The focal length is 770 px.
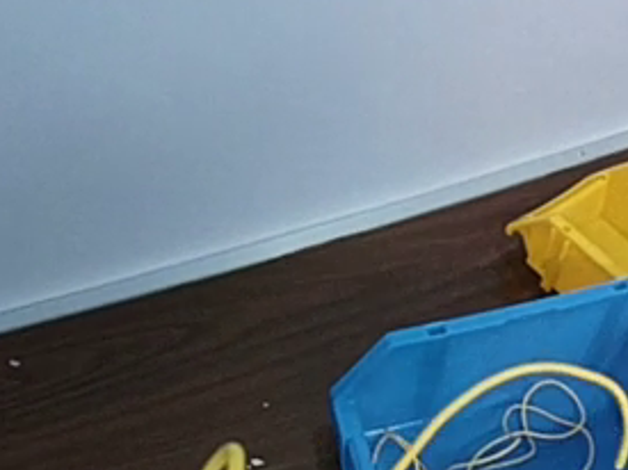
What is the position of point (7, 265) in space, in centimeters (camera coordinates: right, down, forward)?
(-25.3, 2.8, 60.4)

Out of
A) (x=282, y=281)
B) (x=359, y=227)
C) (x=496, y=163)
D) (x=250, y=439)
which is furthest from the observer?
(x=496, y=163)

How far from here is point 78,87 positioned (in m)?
0.509

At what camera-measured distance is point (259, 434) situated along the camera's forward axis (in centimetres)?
55.2

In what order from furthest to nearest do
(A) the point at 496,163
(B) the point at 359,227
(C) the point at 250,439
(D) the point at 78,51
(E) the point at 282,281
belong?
(A) the point at 496,163
(B) the point at 359,227
(E) the point at 282,281
(C) the point at 250,439
(D) the point at 78,51

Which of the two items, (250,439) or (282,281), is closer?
(250,439)

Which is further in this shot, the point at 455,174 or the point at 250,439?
the point at 455,174

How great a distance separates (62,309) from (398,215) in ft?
1.016

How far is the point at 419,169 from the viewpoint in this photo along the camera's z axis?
0.707 m

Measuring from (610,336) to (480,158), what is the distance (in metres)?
0.252

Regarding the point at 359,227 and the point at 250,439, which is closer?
the point at 250,439

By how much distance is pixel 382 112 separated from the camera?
63.8 centimetres

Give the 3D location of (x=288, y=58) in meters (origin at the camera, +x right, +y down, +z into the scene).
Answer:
(-0.018, -0.131, 0.560)

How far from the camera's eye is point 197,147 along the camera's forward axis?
58.8 centimetres

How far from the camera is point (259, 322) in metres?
0.618

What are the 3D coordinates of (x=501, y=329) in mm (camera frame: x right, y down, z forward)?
(121, 62, 487)

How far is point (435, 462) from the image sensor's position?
1.746 feet

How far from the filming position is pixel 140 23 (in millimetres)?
492

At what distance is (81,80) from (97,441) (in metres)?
0.265

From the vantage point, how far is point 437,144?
0.691 metres

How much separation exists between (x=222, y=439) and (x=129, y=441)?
7.0 centimetres

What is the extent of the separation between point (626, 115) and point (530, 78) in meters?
0.170

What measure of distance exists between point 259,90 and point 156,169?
0.102 meters
